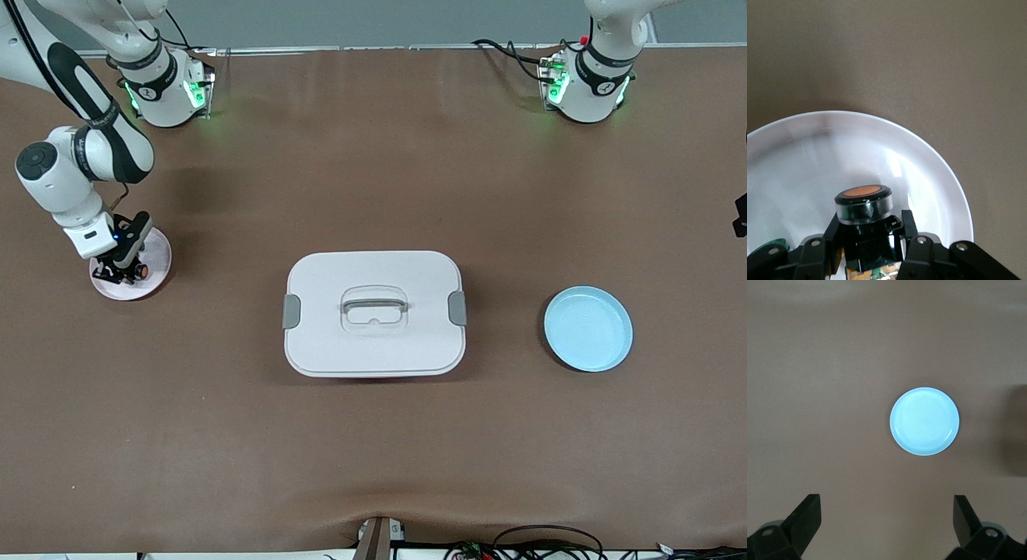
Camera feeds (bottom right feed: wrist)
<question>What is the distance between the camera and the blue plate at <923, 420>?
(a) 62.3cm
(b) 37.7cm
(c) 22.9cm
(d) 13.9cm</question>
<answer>a</answer>
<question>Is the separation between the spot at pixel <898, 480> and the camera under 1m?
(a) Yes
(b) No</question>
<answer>a</answer>
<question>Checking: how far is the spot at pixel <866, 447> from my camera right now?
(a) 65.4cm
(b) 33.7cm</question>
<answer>a</answer>
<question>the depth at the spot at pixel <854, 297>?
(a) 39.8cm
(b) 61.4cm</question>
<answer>b</answer>
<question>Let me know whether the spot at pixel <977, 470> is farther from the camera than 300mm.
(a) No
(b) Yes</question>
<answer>b</answer>
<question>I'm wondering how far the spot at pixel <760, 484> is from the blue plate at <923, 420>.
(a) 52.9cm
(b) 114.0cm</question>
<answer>a</answer>
